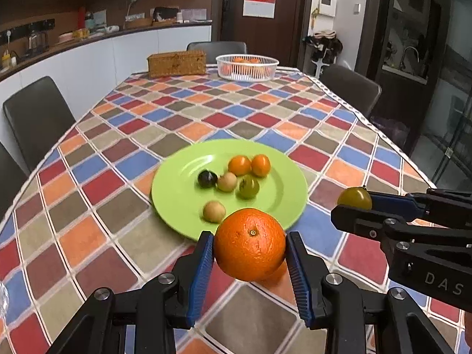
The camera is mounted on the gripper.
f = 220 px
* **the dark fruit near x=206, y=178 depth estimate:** 30.6 centimetres.
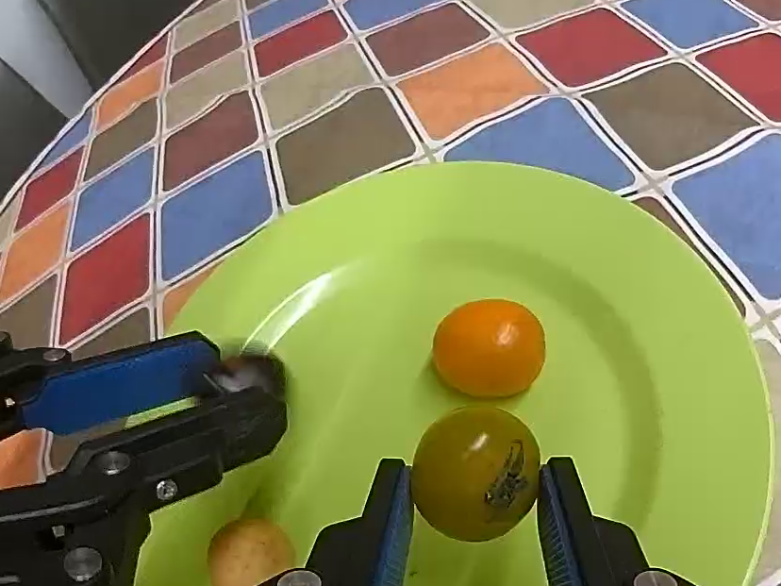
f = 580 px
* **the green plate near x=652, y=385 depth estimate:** 17.0 centimetres.
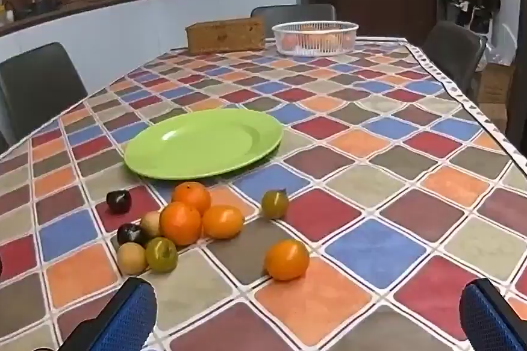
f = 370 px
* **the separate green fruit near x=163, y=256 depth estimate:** 28.3 centimetres.
